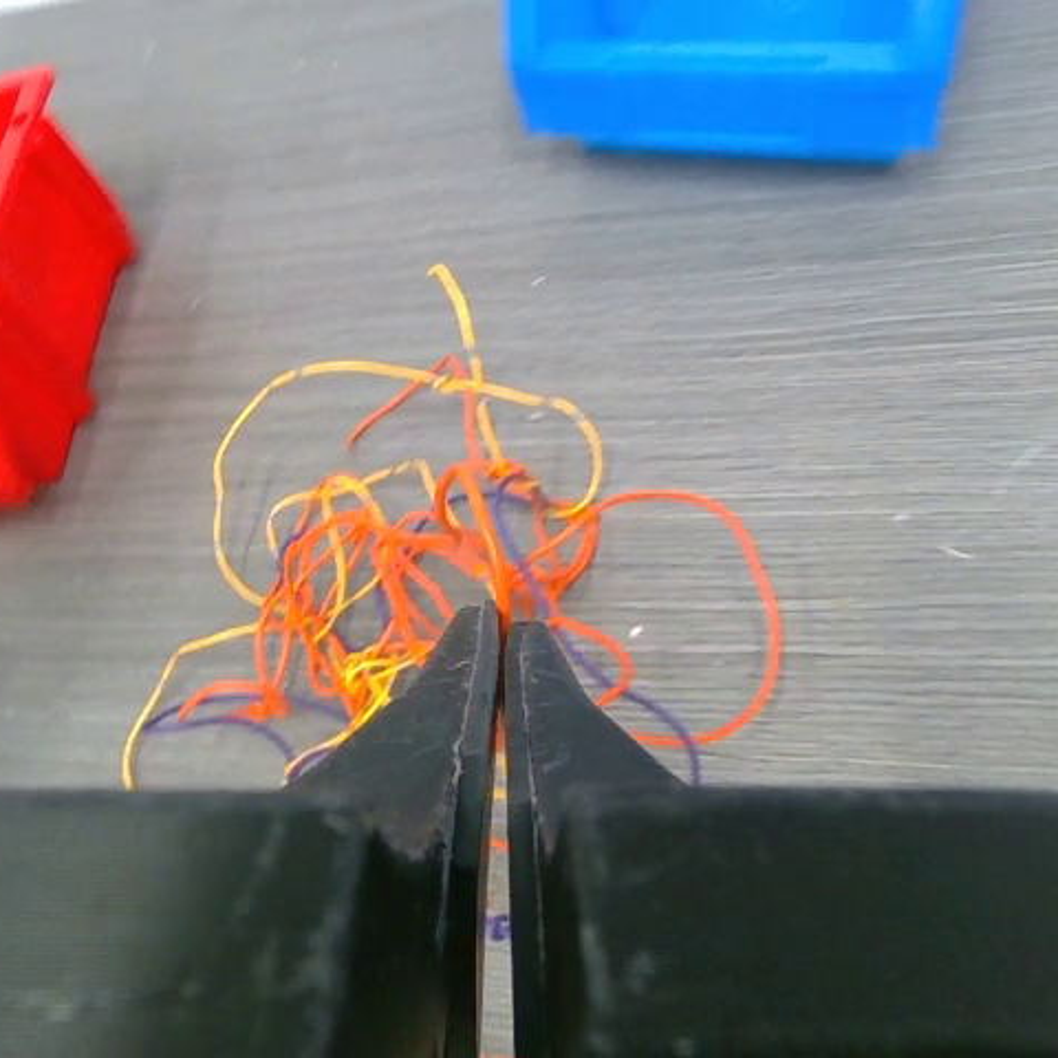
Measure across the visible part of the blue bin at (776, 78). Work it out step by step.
Actual span: about 15.0 cm
Opposite edges: (514, 81), (946, 81)
Span in pixels = 946 - 514 = 432 px
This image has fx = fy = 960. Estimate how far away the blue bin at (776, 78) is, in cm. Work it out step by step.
Depth = focal length * actual span / span in pixels = 960 * 15.0 / 432 = 33.3 cm
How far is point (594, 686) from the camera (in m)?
0.284
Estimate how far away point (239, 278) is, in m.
0.415
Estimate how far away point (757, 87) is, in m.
0.325
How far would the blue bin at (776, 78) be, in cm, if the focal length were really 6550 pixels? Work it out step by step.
Depth = focal length * actual span / span in pixels = 6550 * 15.0 / 432 = 227.4 cm
